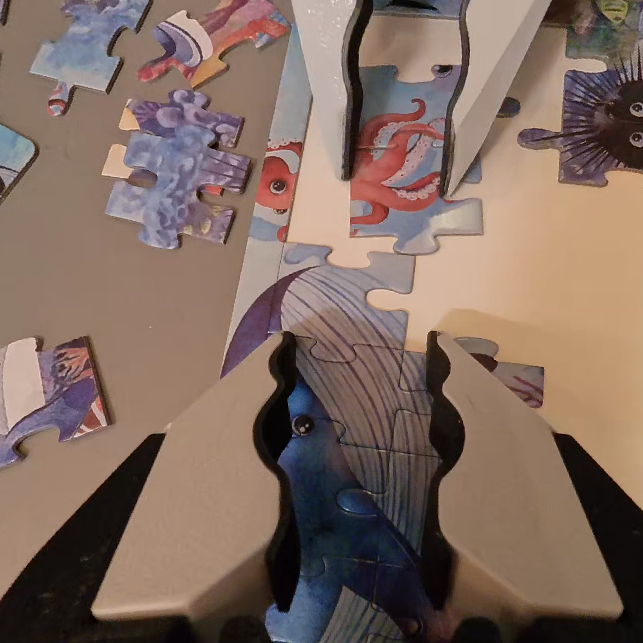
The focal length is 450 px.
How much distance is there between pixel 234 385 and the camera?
0.361 feet

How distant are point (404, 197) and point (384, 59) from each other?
0.060 meters

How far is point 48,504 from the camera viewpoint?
0.150m

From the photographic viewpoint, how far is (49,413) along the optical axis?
0.159 metres

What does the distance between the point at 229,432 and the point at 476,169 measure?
0.134 m

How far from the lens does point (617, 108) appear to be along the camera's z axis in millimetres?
171

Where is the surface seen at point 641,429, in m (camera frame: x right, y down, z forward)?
(0.103, 0.035, 0.131)

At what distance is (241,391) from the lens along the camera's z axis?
0.107 metres

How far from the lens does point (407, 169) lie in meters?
0.175

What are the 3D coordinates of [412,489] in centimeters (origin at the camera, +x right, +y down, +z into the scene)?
(2.9, 5.4, 13.5)

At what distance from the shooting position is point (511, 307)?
15.1cm

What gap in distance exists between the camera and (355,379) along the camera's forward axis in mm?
150

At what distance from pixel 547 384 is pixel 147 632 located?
130 millimetres

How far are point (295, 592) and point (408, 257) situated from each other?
11.7 cm

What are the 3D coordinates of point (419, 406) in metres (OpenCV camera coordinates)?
(0.033, 0.029, 0.144)

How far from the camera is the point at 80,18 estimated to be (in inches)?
8.58
